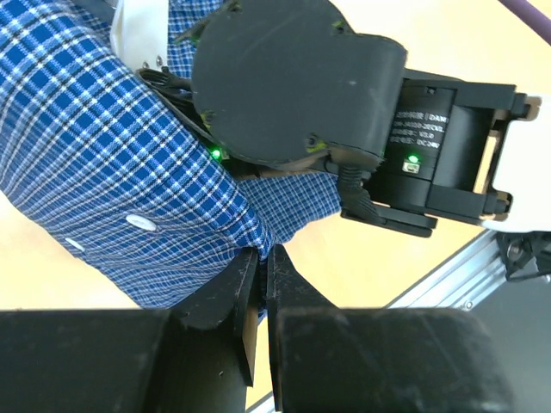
> What's the range from the camera to the white button at (140, 223)?
approximately 5.7 inches
> Between the spot at pixel (370, 203) and the white button at (140, 223), what's the distance?
approximately 4.4 inches
> Camera-wise, the spot at pixel (370, 203) or the spot at pixel (352, 54), which is closer?
the spot at pixel (352, 54)
> Compared with the spot at pixel (447, 184), is the spot at pixel (472, 230) farther from the camera?
yes
> Compare the depth of the spot at pixel (467, 182) and the spot at pixel (340, 286). Which is farther?
the spot at pixel (340, 286)
> What's the z-distance of the spot at pixel (448, 280) from the camera?
approximately 17.5 inches
